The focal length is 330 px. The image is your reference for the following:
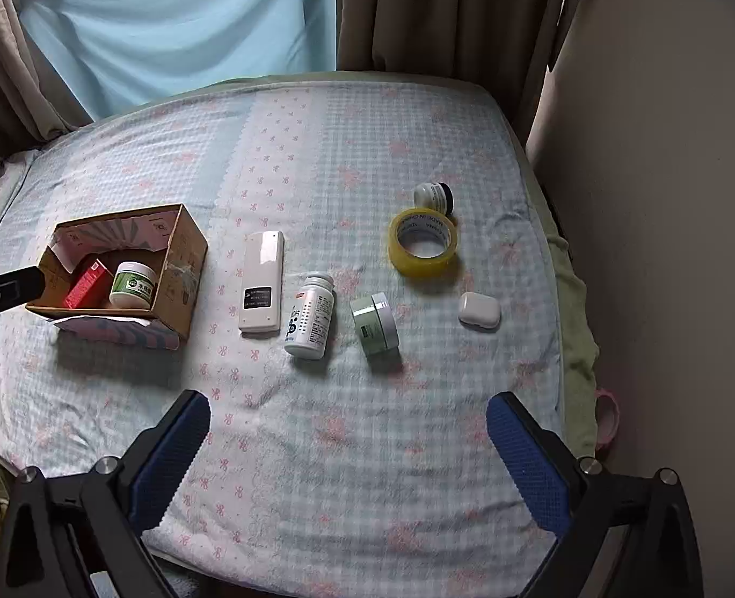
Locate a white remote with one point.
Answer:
[262, 283]

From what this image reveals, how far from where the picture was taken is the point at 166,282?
1.090 ft

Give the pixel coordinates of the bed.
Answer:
[291,443]

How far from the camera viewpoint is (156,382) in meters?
0.349

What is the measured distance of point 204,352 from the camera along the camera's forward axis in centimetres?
38.2

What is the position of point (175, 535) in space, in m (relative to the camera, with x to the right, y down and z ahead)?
(-0.237, 0.305, 0.281)

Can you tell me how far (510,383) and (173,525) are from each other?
0.469 m

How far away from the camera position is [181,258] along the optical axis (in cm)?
36.9

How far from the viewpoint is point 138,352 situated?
356 mm

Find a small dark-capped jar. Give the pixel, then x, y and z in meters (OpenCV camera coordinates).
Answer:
(434,197), at (0.096, -0.143, 0.443)

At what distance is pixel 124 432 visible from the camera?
312 millimetres

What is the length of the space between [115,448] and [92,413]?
0.058 m

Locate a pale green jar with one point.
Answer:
(374,322)

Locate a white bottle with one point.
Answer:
(310, 322)

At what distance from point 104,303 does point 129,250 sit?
9.8cm

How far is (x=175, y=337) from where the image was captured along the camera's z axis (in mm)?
354

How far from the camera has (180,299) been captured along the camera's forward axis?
363 millimetres

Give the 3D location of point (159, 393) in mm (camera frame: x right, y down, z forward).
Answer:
(-263, 122, 345)

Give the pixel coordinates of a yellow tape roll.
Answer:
[423,251]

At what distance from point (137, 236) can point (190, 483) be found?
361 mm
